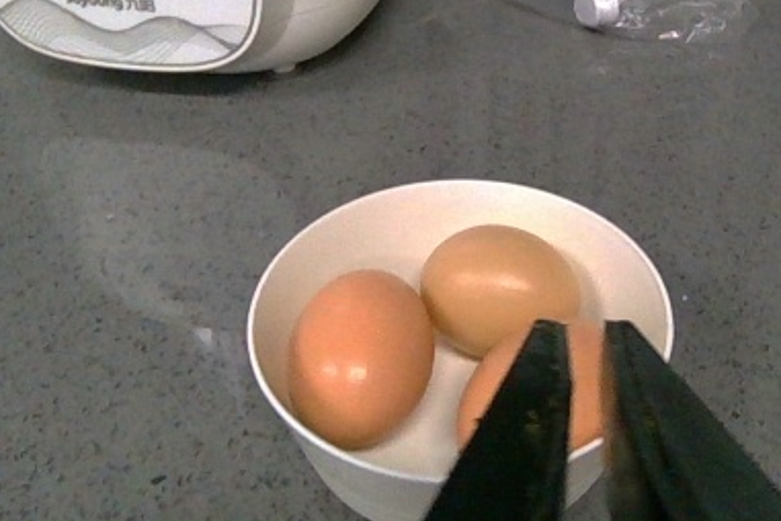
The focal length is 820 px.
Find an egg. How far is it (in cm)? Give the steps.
Position in the image: (363, 335)
Edges: (295, 325), (423, 389)
Apparent size = √((423 − 295)² + (389 − 325)²) = 143 px
Actual size ≈ 4.1 cm
Depth = focal length × actual size / apparent size = 820 × 4.1 / 143 = 23.5 cm
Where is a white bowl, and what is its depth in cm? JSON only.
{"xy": [386, 230], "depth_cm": 27.4}
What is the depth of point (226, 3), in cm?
38.0
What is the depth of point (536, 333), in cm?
9.5
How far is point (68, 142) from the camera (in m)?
0.39
